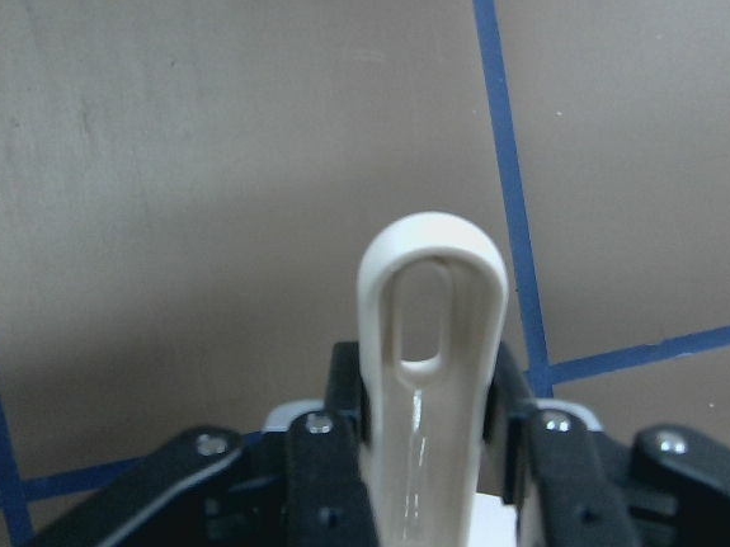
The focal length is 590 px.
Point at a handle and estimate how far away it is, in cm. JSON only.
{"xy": [419, 457], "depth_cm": 16.3}
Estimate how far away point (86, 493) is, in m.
0.25
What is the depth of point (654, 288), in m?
0.27
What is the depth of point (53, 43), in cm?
24.2
